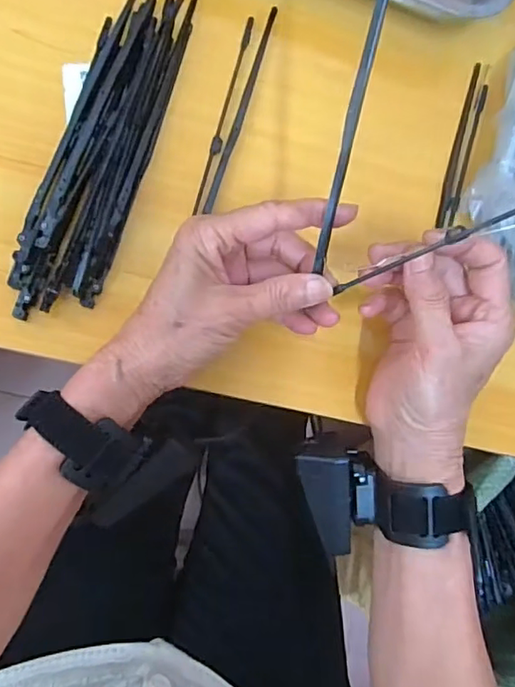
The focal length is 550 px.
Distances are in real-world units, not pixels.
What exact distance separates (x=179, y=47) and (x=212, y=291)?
0.582 ft

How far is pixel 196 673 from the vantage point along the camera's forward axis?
379 mm

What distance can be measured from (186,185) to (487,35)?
244 millimetres

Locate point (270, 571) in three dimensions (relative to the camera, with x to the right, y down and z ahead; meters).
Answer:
(0.010, 0.194, 0.465)

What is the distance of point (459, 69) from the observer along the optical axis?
388mm

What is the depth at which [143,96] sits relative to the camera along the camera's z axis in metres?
0.33

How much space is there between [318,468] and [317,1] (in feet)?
0.99

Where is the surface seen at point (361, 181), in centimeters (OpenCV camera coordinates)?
(6.8, -10.7, 36.5)

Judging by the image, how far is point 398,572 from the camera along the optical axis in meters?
0.31

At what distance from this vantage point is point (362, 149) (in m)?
0.37

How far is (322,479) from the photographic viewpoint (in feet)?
1.06

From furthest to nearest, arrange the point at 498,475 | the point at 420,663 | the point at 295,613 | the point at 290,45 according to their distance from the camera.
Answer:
the point at 498,475 → the point at 295,613 → the point at 290,45 → the point at 420,663

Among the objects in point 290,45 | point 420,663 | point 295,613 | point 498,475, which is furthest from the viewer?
point 498,475

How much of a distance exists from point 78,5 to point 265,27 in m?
0.12

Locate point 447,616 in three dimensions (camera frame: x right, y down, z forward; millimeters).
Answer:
(100, 144, 293)

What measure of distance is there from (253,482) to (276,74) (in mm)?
328

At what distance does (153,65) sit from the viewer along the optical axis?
1.091ft

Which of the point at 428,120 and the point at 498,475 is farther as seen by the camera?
the point at 498,475

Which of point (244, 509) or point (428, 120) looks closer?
point (428, 120)

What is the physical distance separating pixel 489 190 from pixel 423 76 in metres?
0.10

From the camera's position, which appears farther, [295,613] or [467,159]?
[295,613]

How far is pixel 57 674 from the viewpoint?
1.171 feet

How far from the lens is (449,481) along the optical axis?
29.8 cm
